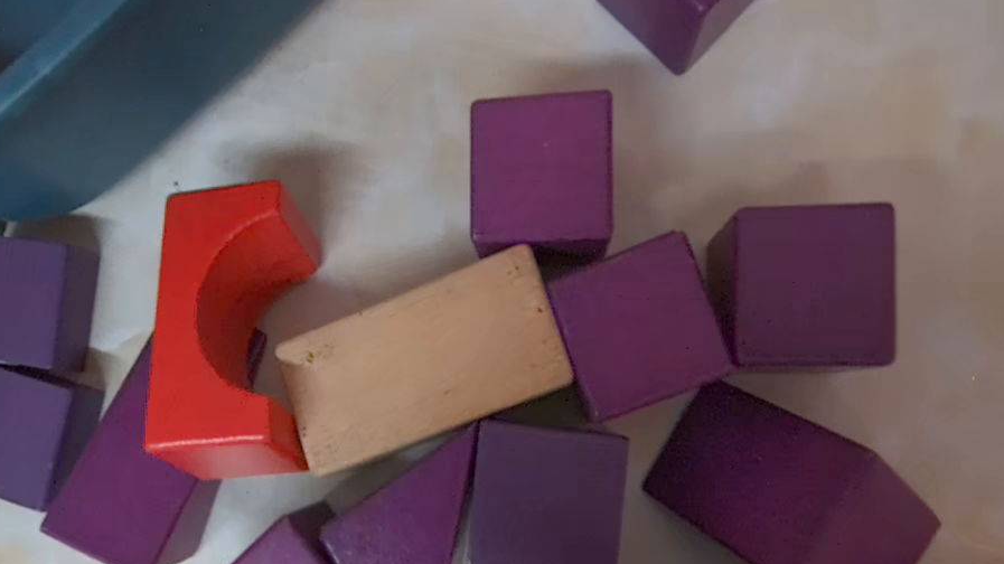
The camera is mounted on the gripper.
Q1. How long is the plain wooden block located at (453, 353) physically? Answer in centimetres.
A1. close to 5.8 centimetres

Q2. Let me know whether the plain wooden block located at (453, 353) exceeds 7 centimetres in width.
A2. Nope

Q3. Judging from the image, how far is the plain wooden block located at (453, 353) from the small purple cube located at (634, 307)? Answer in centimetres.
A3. About 3.8 centimetres apart.

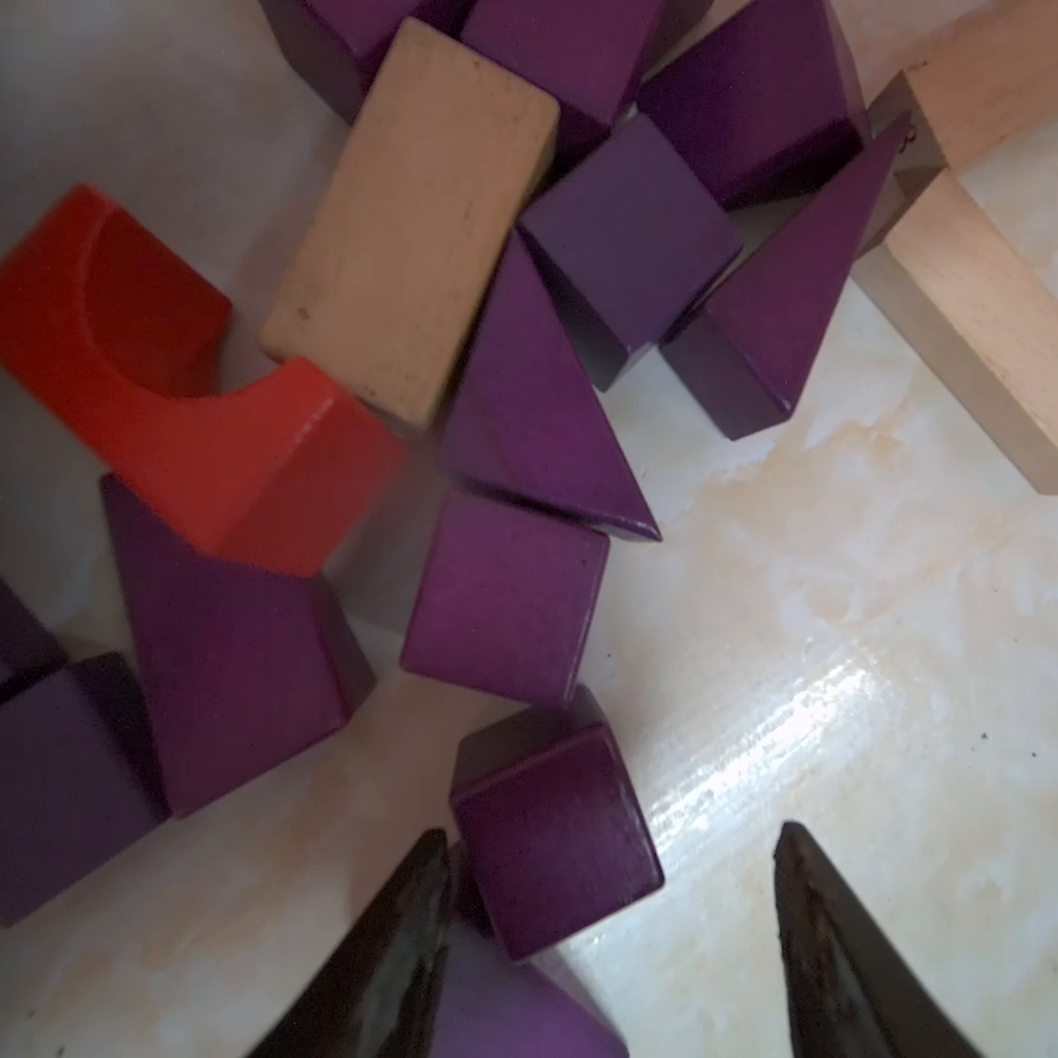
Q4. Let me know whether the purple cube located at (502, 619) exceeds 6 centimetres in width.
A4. Nope

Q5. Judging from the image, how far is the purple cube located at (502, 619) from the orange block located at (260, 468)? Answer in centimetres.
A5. About 4.1 centimetres apart.

